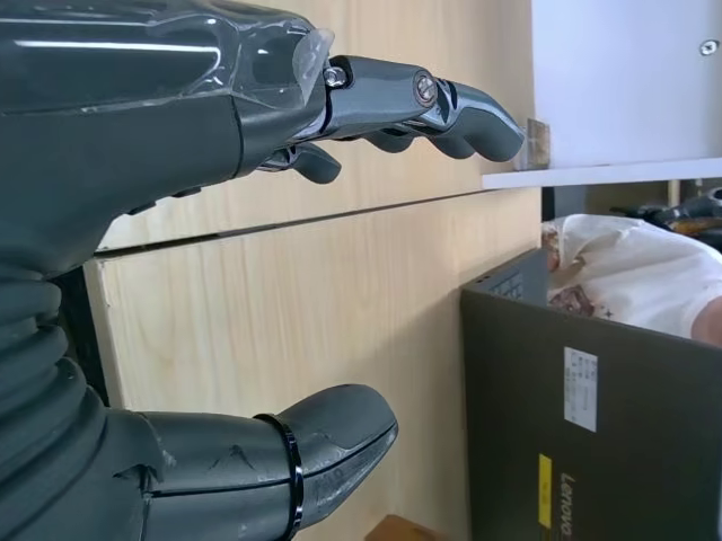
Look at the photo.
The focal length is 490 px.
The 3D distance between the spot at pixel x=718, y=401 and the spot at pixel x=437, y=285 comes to 243 millimeters.
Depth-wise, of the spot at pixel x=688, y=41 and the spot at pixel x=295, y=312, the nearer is the spot at pixel x=295, y=312.
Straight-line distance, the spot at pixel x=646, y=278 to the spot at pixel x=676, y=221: 1427 millimeters.
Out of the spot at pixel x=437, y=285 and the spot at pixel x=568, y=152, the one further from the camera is the spot at pixel x=568, y=152.
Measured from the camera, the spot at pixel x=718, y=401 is 290 millimeters away.
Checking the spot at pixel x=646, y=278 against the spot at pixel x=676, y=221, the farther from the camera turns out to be the spot at pixel x=676, y=221.
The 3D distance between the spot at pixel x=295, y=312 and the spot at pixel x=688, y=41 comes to 529 millimeters.
